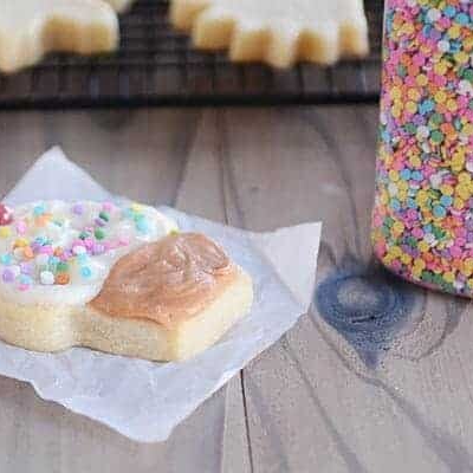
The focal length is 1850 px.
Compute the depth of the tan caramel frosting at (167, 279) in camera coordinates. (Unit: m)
Looks like 0.618 m.
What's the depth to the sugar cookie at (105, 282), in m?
The camera is 0.622 m from the sugar cookie at (105, 282).
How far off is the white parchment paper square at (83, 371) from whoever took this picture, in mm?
Close to 610 mm.
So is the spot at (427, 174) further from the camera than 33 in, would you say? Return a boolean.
false
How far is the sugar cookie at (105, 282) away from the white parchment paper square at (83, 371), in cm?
Somewhere around 3.2 cm.
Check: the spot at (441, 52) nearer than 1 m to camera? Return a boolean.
true
